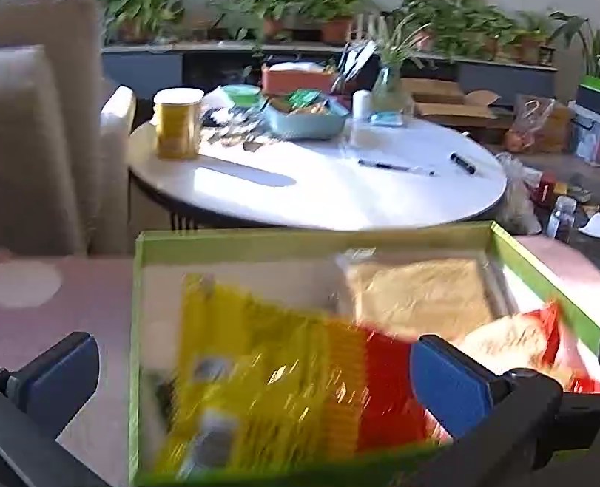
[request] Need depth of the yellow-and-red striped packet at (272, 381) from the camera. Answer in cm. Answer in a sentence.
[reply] From where the picture was taken, the yellow-and-red striped packet at (272, 381) is about 22.2 cm away.
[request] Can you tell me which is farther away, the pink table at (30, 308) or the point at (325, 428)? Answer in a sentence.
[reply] When the pink table at (30, 308) and the point at (325, 428) are compared by camera distance, the farther is the pink table at (30, 308).
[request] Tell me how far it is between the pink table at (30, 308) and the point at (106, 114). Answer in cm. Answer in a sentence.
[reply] The pink table at (30, 308) and the point at (106, 114) sit about 58.9 cm from each other.
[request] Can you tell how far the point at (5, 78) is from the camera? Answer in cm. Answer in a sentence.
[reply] The estimated depth of the point at (5, 78) from the camera is 42.5 cm.
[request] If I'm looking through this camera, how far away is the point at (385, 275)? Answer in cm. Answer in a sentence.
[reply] The distance from the camera to the point at (385, 275) is 38.8 cm.
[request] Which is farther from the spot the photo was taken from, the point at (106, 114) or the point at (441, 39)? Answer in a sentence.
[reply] In this photo, of the point at (106, 114) and the point at (441, 39), the more distant one is the point at (441, 39).
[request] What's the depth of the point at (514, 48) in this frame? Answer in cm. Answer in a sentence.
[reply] The point at (514, 48) lies at roughly 267.2 cm from the camera.
